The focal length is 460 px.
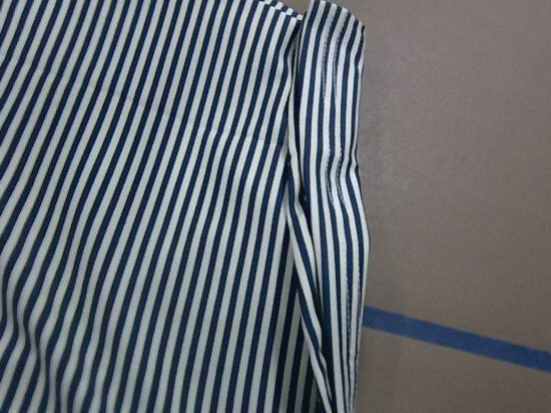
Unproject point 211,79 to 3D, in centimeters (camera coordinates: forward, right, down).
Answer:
(24.1, -3.3, -6.6)

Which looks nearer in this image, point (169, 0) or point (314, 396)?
point (314, 396)

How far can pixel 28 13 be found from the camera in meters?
0.237

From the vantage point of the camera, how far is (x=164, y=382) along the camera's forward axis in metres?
0.186

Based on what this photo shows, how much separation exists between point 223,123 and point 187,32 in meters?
0.055

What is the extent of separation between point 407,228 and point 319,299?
70 millimetres

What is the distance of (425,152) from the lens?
256 mm

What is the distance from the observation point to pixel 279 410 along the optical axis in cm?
19.0

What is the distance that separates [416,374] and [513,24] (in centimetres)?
23.5

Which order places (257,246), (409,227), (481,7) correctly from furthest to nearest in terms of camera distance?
1. (481,7)
2. (409,227)
3. (257,246)

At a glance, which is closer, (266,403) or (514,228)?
(266,403)

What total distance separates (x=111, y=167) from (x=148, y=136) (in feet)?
0.078

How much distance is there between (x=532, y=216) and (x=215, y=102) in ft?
0.606

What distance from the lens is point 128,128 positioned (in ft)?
0.749

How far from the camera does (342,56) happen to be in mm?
248

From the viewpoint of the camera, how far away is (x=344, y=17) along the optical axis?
0.254 meters

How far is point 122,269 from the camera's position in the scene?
20.0cm

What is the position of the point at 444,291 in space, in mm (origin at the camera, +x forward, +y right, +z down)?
(231, 85, 43)

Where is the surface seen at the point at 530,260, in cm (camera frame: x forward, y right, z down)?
(24.6, 13.8, 2.9)

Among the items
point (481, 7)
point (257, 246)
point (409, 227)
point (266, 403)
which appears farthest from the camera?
point (481, 7)

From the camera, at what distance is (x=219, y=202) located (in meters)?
0.219

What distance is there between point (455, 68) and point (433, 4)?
47 millimetres

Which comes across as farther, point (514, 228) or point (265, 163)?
point (514, 228)
